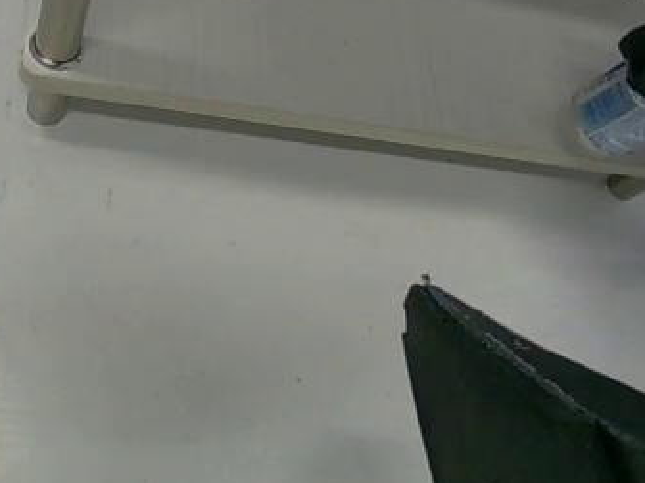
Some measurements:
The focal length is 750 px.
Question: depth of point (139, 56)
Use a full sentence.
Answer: Seen from the camera, point (139, 56) lies at a depth of 42.5cm.

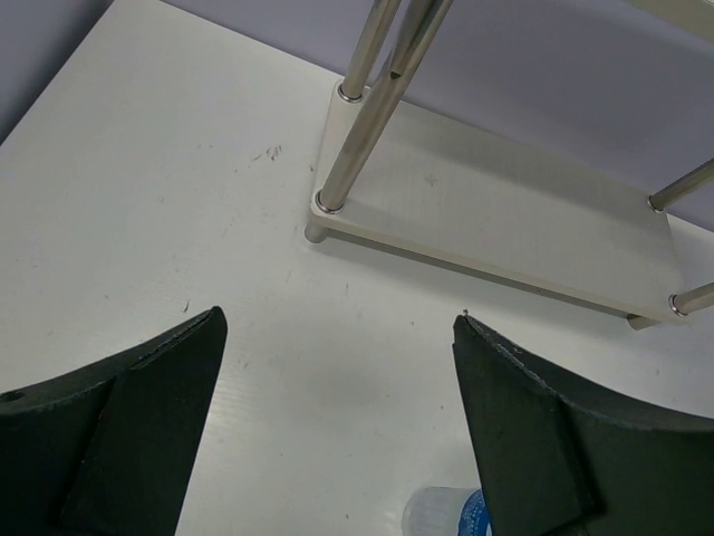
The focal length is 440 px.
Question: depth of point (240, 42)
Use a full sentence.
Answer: Seen from the camera, point (240, 42) lies at a depth of 57.8cm.

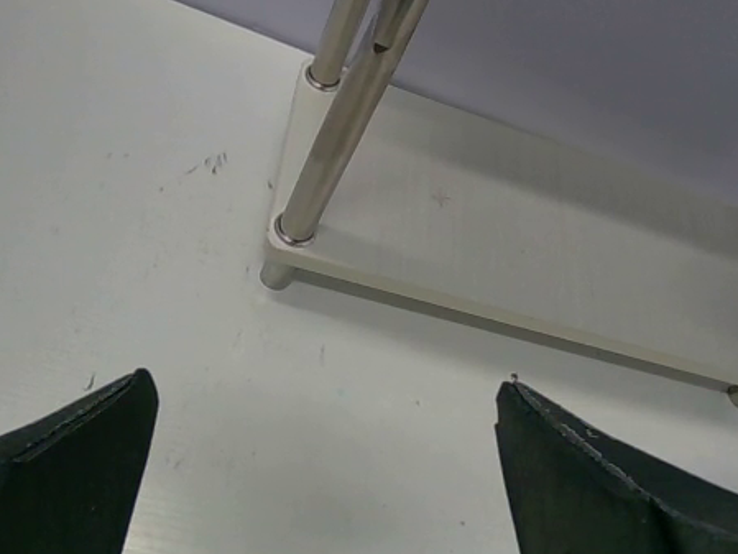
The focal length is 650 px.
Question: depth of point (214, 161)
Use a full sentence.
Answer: Seen from the camera, point (214, 161) lies at a depth of 54.3cm.

